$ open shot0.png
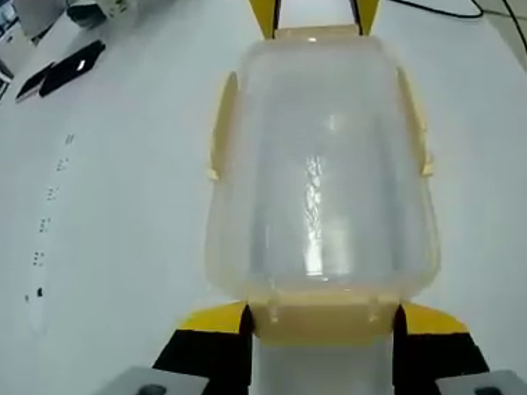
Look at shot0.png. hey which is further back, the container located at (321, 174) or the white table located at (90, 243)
white table
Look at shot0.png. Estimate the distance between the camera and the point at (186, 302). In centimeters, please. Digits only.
21.5
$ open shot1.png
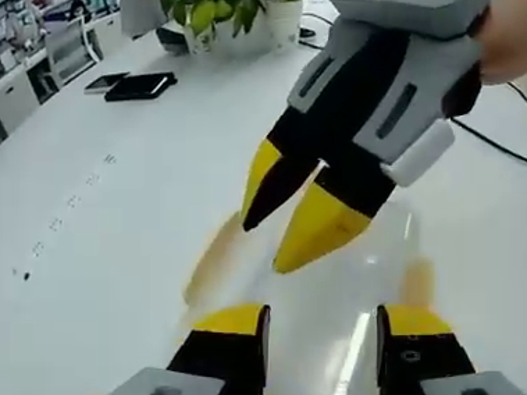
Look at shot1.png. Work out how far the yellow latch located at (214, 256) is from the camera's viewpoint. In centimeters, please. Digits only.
25.7
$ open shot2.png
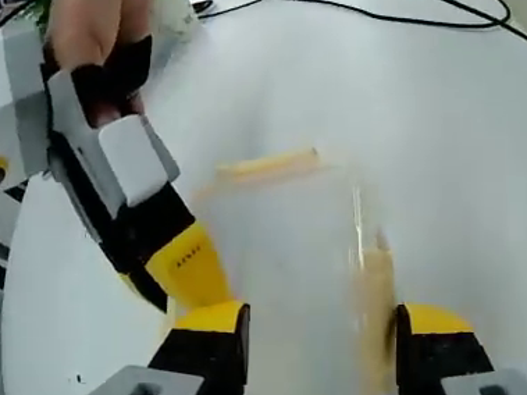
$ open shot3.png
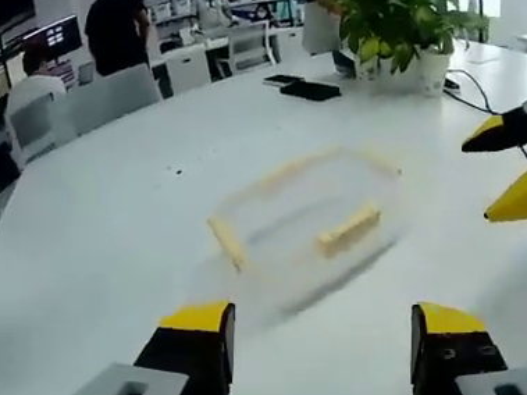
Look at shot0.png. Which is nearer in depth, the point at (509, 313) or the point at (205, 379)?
point at (205, 379)
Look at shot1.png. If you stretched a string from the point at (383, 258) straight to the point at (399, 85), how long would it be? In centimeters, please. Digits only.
16.2
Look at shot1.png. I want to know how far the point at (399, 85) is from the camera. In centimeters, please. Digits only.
10.3
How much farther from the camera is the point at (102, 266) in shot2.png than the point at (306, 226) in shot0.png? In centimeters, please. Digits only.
13.4
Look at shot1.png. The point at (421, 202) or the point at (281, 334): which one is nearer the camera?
point at (281, 334)
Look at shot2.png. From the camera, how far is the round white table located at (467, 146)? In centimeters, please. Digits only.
17.4
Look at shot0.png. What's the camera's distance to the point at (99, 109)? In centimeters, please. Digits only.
35.5
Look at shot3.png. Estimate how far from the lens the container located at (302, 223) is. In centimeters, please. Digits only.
34.0
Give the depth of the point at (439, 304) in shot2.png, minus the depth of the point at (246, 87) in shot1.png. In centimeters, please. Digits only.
-31.3
